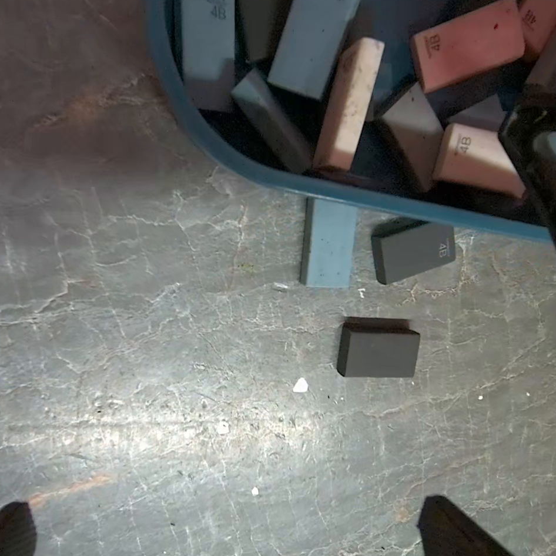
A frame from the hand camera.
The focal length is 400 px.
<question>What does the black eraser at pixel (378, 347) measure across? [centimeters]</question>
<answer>about 2.5 cm</answer>
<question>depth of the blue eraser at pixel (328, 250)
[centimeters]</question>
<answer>about 20.1 cm</answer>
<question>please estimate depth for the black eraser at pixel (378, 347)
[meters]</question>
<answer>about 0.218 m</answer>
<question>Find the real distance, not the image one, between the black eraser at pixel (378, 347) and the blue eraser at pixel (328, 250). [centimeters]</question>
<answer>about 6.1 cm</answer>
